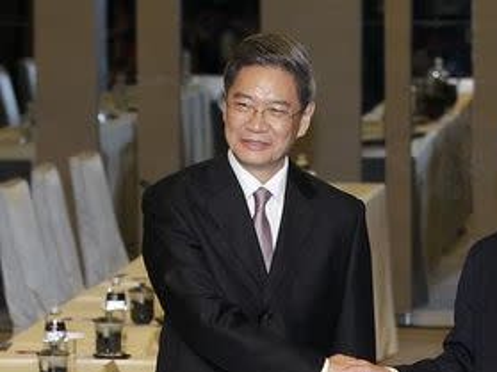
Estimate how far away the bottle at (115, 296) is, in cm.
947.4
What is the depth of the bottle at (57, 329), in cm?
822.7
